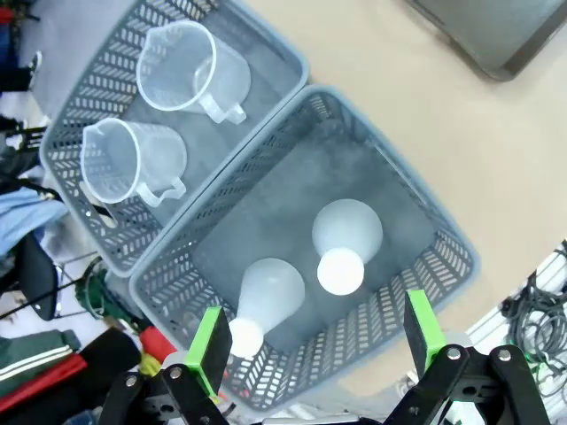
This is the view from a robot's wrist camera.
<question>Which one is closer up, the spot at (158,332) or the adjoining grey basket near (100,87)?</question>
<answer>The adjoining grey basket near (100,87)</answer>
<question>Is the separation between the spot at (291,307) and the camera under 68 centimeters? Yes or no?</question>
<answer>Yes</answer>
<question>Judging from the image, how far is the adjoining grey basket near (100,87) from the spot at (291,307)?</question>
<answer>37.0 centimeters</answer>
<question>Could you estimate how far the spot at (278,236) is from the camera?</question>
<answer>41.0 centimeters</answer>
